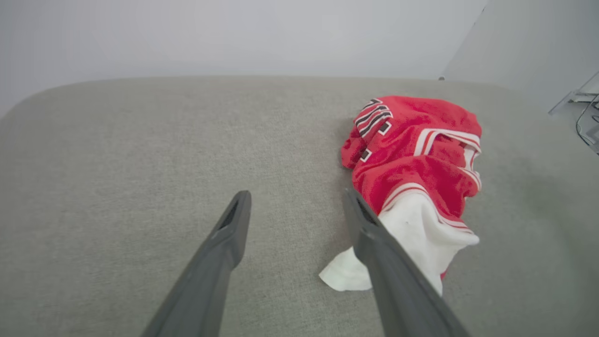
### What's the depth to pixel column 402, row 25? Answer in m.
From where the picture was taken, pixel column 402, row 25 is about 0.572 meters away.

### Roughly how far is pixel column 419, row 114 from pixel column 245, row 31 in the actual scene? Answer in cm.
As the crow flies, pixel column 419, row 114 to pixel column 245, row 31 is 38.8 centimeters.

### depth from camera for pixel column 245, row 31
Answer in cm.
Pixel column 245, row 31 has a depth from the camera of 47.2 centimeters.

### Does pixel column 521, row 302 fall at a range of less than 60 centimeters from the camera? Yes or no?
Yes.

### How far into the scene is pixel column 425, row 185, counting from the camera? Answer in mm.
Pixel column 425, row 185 sits 208 millimeters from the camera.

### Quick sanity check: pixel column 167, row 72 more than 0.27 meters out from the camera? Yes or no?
Yes.

